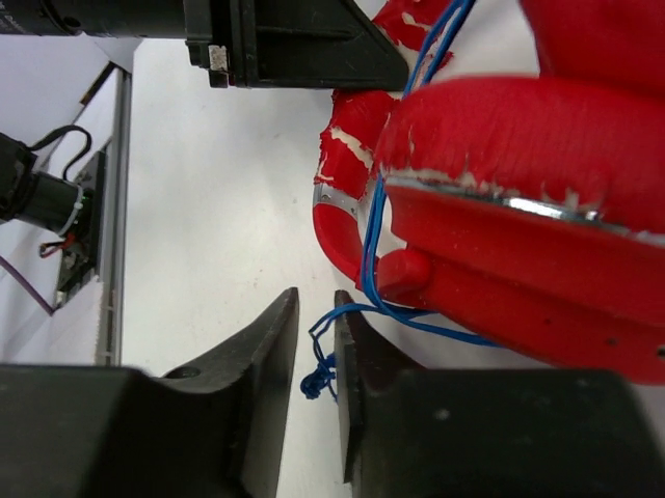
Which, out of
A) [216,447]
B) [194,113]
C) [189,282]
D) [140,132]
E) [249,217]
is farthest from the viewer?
[140,132]

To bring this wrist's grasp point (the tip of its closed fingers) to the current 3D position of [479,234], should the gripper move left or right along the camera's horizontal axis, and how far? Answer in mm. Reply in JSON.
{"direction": "right", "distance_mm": 36}

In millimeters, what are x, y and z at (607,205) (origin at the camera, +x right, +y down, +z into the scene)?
(46, -8, 68)

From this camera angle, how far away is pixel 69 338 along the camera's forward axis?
403mm

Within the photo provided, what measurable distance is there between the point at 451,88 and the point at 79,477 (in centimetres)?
8.5

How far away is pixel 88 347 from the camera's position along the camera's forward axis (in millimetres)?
369

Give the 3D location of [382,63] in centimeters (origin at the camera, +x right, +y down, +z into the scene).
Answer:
(2.4, -9.3, 19.7)

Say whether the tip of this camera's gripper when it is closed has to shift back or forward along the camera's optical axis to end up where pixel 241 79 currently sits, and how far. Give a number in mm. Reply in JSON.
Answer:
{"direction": "forward", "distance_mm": 28}

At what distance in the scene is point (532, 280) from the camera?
81 millimetres

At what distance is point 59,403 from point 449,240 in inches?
2.95

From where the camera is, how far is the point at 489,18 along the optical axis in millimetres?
208

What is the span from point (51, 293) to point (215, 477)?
539 mm

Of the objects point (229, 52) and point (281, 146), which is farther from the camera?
point (281, 146)

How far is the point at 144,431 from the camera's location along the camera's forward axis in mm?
41

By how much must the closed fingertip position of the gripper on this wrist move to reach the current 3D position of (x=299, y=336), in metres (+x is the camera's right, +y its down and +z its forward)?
(-0.011, 0.027, 0.066)

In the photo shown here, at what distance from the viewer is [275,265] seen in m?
0.247

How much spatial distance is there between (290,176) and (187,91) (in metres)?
0.243

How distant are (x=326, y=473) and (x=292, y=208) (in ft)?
0.492

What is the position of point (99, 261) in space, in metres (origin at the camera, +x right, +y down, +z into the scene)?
(-0.250, 0.007, 0.431)

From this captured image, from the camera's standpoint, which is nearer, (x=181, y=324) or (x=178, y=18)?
(x=178, y=18)

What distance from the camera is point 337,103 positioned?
0.201 m

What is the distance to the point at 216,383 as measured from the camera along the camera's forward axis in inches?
2.61

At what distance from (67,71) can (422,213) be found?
0.788 meters

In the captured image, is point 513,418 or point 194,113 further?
point 194,113

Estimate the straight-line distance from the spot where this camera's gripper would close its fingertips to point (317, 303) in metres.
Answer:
0.067

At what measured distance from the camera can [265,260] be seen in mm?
254

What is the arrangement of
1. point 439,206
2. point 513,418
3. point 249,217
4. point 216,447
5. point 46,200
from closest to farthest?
point 513,418 < point 216,447 < point 439,206 < point 249,217 < point 46,200
